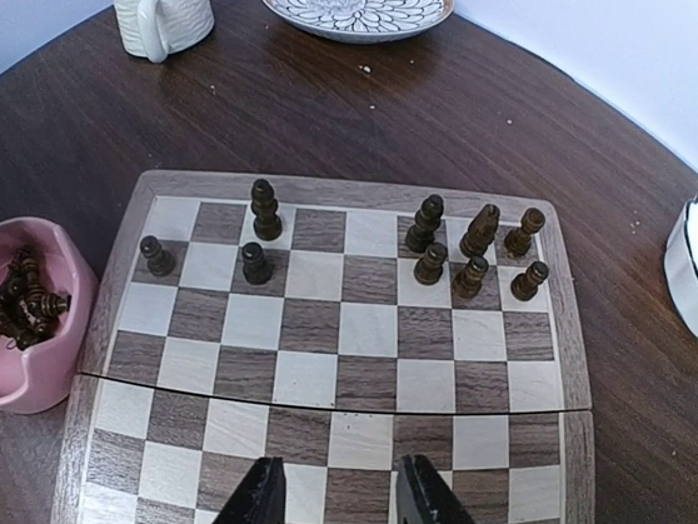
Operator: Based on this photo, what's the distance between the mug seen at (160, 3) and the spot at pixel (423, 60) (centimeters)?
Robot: 25.8
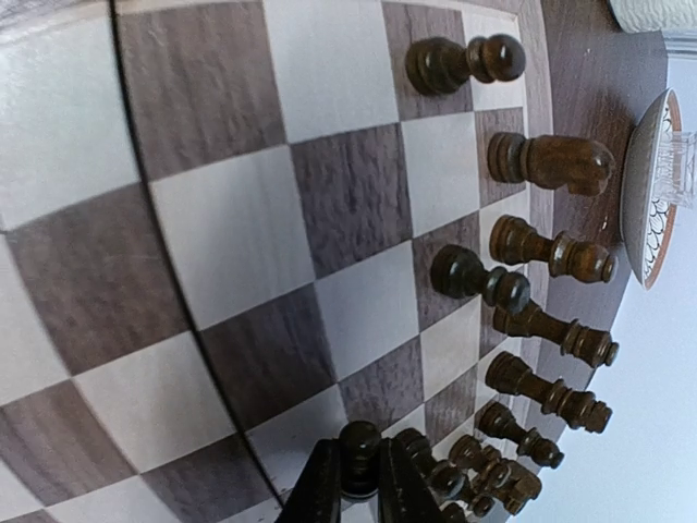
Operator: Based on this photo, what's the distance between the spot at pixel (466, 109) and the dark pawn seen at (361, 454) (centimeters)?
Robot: 9.8
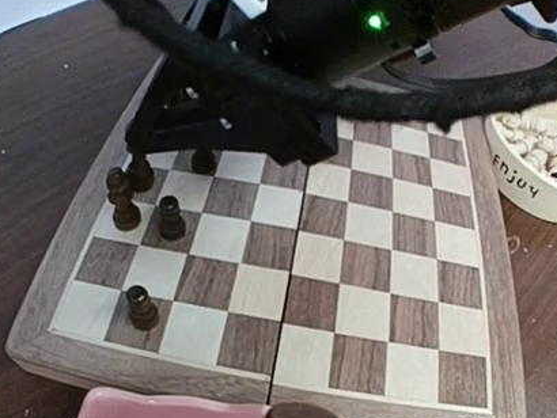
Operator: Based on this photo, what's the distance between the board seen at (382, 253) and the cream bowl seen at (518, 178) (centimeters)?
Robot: 15.2
